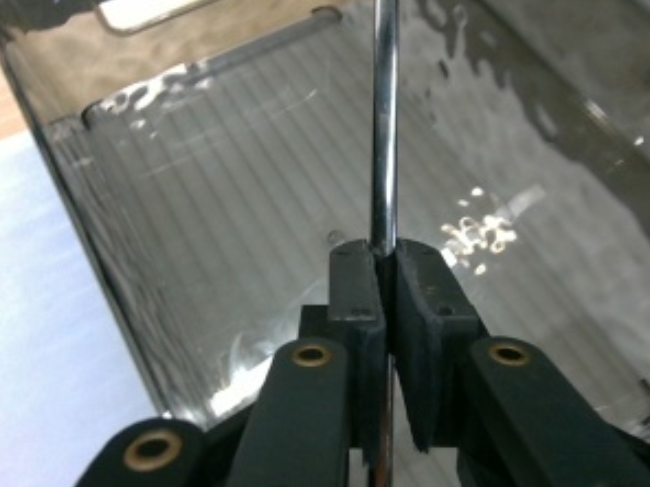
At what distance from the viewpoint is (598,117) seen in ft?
0.657

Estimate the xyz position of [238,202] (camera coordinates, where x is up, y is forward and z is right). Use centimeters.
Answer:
(1.8, 21.9, -3.9)

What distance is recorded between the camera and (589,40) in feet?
0.617

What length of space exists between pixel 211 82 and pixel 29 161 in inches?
3.76

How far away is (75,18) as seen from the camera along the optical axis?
210 mm

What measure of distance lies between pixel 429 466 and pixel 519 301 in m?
0.076

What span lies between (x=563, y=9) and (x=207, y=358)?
203 mm

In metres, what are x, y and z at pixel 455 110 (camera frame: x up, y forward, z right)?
(0.060, 0.214, 0.059)

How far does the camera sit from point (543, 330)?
0.192 meters

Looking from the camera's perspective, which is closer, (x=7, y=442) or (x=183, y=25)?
(x=7, y=442)

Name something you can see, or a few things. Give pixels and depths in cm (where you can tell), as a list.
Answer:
- stick (383, 115)
- bin (207, 202): 21.9 cm

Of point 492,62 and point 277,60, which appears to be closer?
point 492,62

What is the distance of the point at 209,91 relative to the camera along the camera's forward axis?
24.6 centimetres

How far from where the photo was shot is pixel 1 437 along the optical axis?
0.180m

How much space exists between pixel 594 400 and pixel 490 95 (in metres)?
0.131

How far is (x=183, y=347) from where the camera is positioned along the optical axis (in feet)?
0.625

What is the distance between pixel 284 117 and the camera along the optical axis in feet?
0.781

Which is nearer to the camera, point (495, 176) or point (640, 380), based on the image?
point (640, 380)
